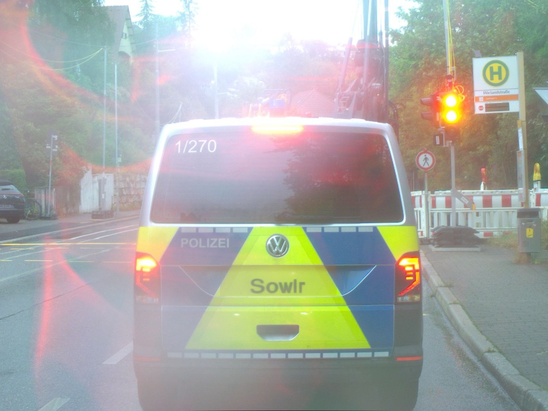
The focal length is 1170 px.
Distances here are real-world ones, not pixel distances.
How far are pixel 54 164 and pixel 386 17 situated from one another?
71.8 feet

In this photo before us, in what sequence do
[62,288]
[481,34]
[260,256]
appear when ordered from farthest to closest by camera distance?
[481,34] → [62,288] → [260,256]

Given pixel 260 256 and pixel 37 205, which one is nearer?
pixel 260 256

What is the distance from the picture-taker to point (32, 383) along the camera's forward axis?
8959 mm

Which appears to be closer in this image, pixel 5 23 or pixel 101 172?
pixel 5 23

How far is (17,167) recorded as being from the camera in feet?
140

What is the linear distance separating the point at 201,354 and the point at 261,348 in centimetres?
36

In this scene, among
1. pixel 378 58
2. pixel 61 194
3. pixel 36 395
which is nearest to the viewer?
pixel 36 395

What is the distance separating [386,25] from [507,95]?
130 ft

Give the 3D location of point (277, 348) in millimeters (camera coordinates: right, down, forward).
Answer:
(22, 844, 6960)

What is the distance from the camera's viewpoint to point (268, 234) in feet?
22.9

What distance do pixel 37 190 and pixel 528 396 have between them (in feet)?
114

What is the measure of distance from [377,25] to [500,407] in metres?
51.1

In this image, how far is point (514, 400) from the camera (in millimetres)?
8382

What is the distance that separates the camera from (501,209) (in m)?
23.9

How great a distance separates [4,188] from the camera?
36813 mm

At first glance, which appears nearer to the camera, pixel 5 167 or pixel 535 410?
pixel 535 410

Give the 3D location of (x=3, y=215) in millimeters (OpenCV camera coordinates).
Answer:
(-8453, 316, 36782)

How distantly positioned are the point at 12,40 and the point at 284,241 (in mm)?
45649

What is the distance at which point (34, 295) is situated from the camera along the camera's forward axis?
15.4 meters

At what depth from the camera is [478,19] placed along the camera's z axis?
3419cm

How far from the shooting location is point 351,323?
6.99m

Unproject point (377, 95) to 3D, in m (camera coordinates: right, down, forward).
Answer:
(5.03, -5.27, 56.67)
